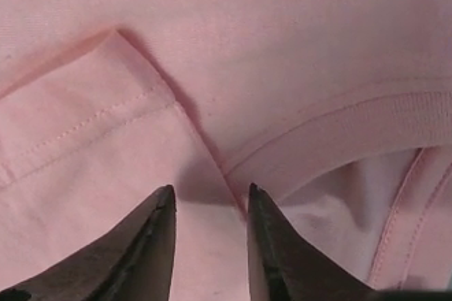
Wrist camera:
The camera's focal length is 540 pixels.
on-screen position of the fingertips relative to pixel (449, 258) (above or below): above
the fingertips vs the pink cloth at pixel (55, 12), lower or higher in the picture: lower
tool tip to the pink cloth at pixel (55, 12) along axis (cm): 3.3
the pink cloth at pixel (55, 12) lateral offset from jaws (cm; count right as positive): -4.1
